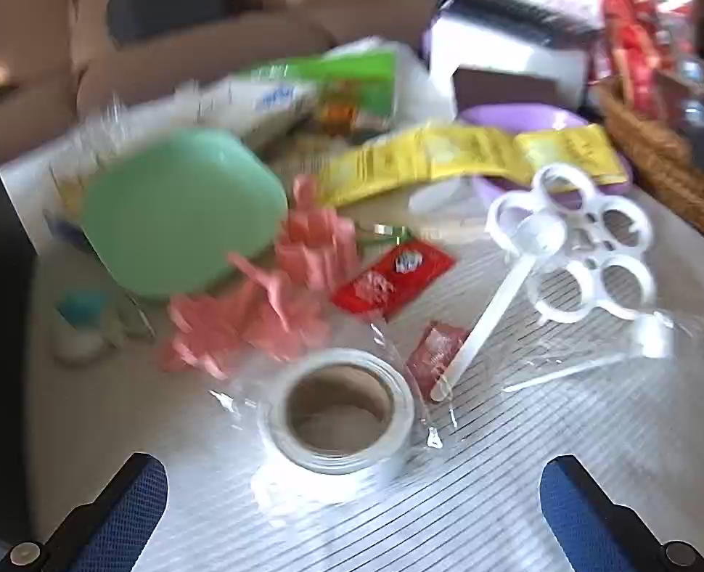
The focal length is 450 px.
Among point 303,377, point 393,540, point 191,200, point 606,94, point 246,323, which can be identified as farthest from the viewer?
point 606,94

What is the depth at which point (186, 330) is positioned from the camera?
0.20 m

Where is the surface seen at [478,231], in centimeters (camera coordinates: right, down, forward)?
(8.6, -3.8, 29.6)

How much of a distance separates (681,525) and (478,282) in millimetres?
180

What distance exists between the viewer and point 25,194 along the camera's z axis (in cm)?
40.7

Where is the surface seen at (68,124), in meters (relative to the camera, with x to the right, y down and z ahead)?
(-0.648, -0.389, 0.836)

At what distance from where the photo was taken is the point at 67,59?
3.587ft

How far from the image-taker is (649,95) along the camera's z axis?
35.3 centimetres

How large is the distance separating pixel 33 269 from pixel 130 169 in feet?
0.42

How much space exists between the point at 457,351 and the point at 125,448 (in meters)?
0.17

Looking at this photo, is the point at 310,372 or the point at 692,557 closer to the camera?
the point at 692,557

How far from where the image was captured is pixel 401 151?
1.051 feet

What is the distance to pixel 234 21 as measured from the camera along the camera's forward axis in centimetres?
110.7

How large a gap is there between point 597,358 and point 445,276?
0.340ft

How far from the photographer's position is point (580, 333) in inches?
9.08

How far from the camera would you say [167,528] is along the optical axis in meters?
0.16

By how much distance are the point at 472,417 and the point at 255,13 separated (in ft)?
4.72

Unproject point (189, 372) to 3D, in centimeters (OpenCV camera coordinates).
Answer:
(-8.6, 4.5, 22.3)

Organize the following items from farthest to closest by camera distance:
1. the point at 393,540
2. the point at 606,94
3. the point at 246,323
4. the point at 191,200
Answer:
the point at 606,94 → the point at 191,200 → the point at 246,323 → the point at 393,540

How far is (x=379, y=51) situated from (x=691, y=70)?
1.266 feet

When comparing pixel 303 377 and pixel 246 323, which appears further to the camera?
pixel 246 323

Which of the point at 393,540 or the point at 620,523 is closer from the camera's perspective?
the point at 620,523

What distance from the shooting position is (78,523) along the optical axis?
6.7cm
